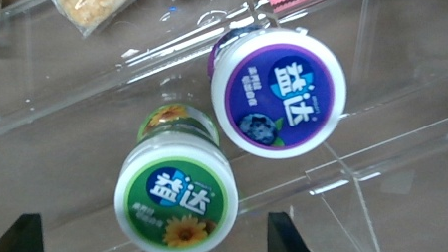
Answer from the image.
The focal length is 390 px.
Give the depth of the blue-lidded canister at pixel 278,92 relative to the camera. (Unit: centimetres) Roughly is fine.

16 cm.

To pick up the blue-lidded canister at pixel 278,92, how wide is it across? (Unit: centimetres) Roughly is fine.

6 cm.

